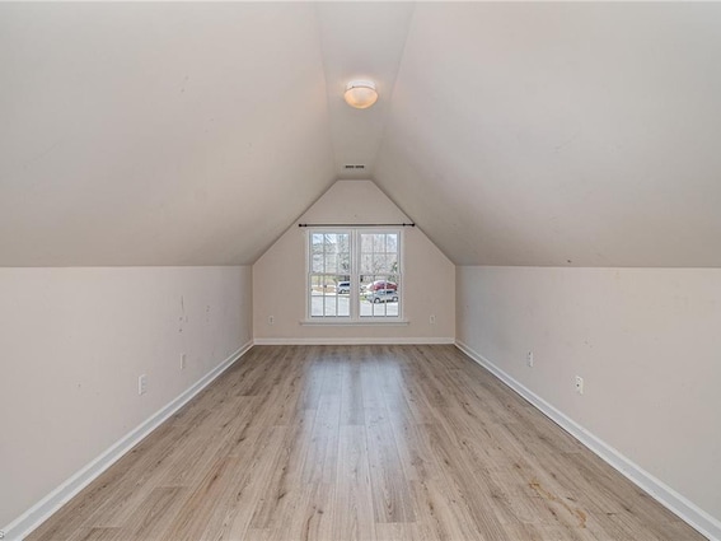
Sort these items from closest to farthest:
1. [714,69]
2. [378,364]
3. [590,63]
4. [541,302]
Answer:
1. [714,69]
2. [590,63]
3. [541,302]
4. [378,364]

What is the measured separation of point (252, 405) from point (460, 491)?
6.40 feet

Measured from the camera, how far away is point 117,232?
6.89 ft

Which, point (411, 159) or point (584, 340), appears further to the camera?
point (411, 159)

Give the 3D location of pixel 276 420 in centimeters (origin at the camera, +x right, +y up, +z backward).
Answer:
(-66, -117, -305)

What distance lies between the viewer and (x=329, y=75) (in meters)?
2.54

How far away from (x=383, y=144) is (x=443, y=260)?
2.66 meters

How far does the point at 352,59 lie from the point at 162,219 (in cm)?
150

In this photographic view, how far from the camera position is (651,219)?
5.87 ft

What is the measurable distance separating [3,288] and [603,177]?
8.80ft

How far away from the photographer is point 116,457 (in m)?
2.39

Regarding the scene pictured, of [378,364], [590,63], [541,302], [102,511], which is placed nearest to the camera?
[590,63]

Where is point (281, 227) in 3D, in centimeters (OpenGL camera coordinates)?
(-106, 58, -523)

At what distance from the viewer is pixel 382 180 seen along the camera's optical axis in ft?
17.0

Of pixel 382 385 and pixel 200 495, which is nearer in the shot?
pixel 200 495

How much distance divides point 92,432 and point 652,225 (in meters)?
3.08

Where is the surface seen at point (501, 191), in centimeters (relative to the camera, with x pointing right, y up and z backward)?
(94, 53, -264)

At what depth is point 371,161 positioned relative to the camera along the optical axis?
4.62 m

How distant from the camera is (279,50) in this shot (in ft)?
6.32

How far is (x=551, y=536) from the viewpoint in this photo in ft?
5.76

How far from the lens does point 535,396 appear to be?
339 centimetres

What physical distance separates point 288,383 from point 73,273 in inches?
93.9
